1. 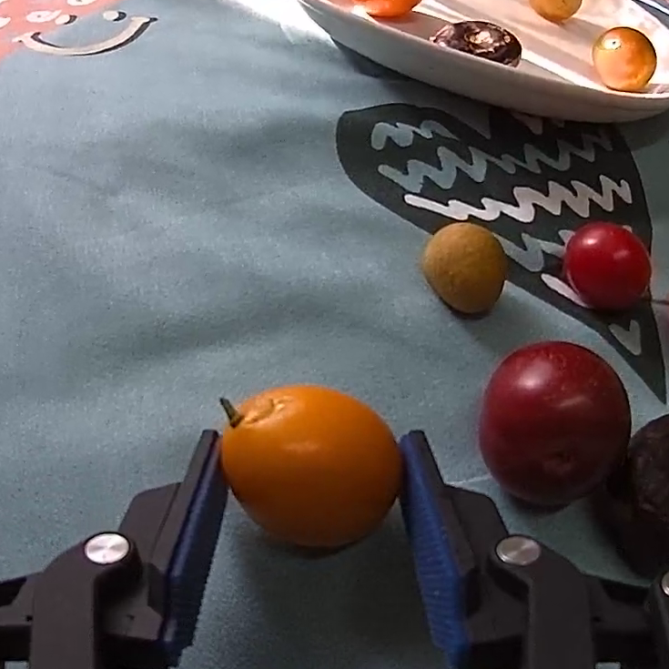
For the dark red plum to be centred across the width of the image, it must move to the left.
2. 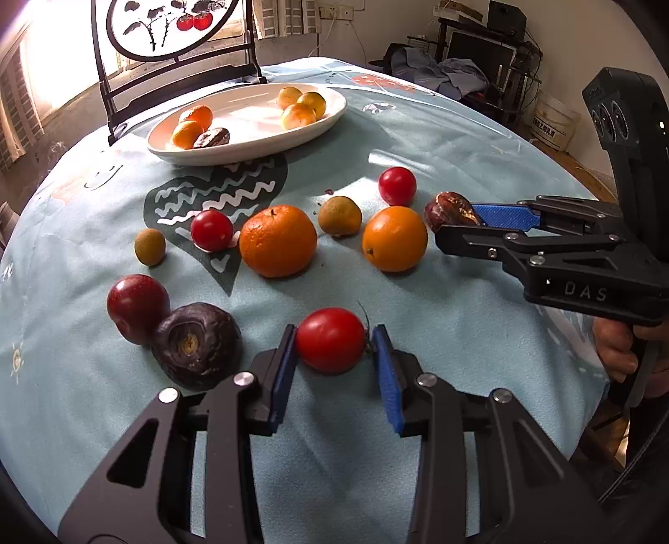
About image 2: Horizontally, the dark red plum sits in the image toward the left.
